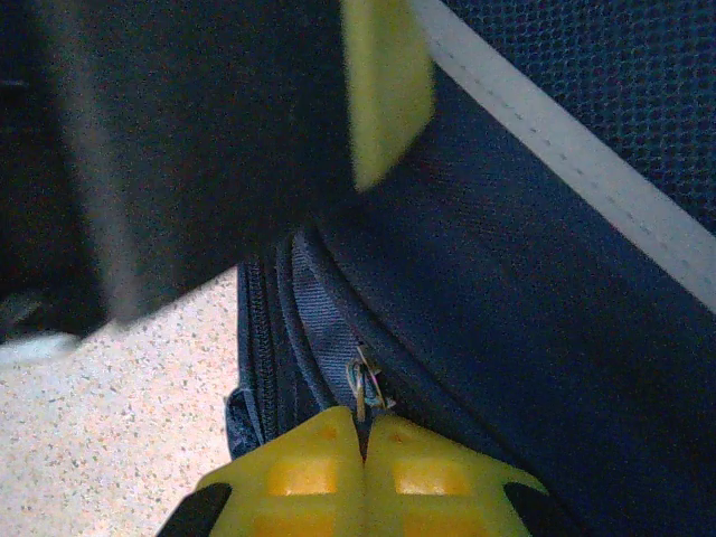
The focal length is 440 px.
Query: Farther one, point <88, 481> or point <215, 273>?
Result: point <88, 481>
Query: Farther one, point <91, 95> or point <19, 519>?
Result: point <19, 519>
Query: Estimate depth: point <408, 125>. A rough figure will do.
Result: 72 millimeters
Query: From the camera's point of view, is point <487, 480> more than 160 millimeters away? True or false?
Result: false
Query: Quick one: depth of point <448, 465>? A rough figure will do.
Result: 71 millimeters
